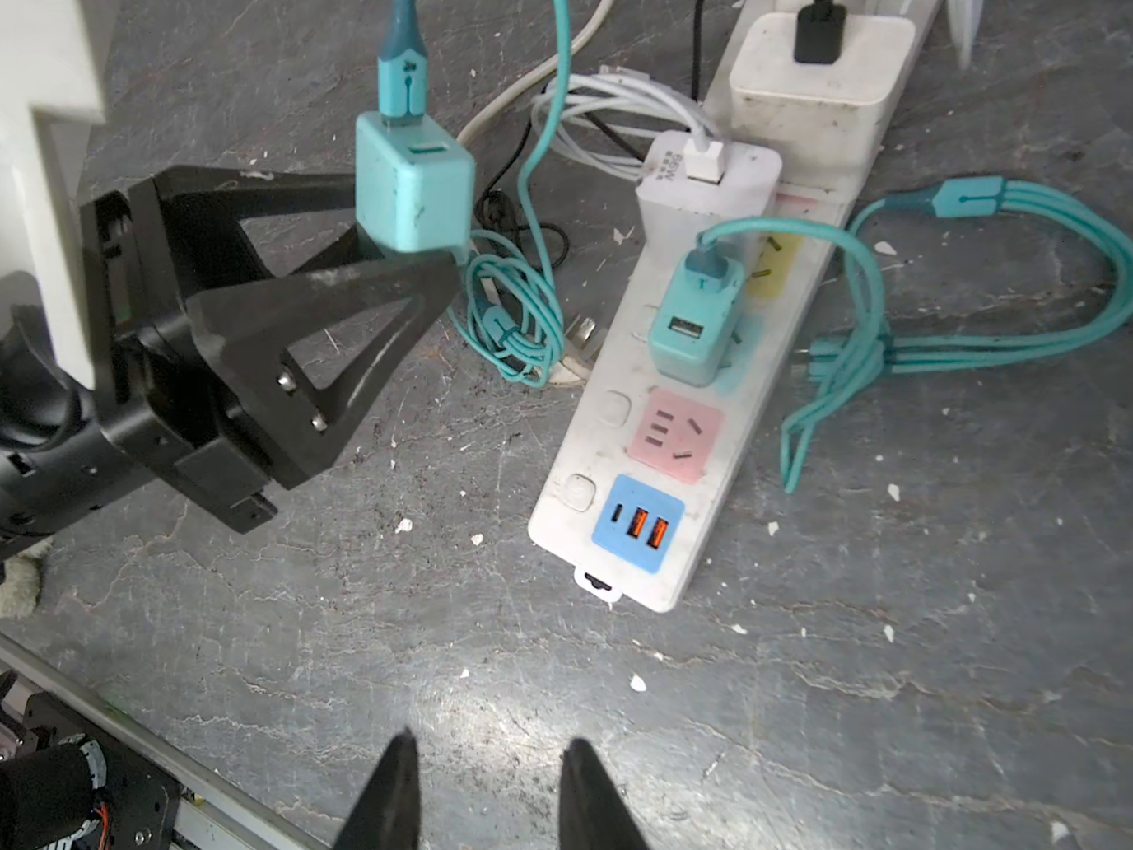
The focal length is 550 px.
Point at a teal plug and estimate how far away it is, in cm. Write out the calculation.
Position in the image: (701, 305)
Opposite edges: (662, 299), (735, 329)
Size in the image = sqrt((735 - 662)**2 + (329 - 299)**2) = 79 px
Actual size ~ 3.0 cm
Depth = focal length * actual size / size in the image = 550 * 3.0 / 79 = 20.9 cm
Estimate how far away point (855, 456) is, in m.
0.251
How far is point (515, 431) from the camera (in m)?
0.324
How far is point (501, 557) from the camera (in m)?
0.318
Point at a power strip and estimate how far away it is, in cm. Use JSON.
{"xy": [658, 439], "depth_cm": 26.0}
